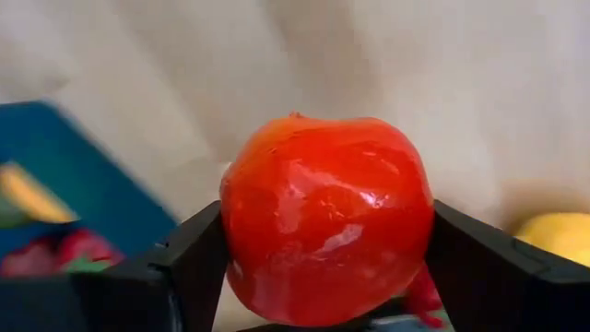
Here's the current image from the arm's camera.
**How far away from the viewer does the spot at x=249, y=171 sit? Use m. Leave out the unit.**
0.089

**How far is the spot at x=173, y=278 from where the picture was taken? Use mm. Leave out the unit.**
63

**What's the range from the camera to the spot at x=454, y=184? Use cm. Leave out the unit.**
22.4

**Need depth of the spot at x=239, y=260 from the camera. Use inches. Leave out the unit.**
3.6

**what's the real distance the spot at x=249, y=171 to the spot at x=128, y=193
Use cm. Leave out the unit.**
21.0

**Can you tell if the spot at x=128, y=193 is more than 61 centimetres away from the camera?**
no

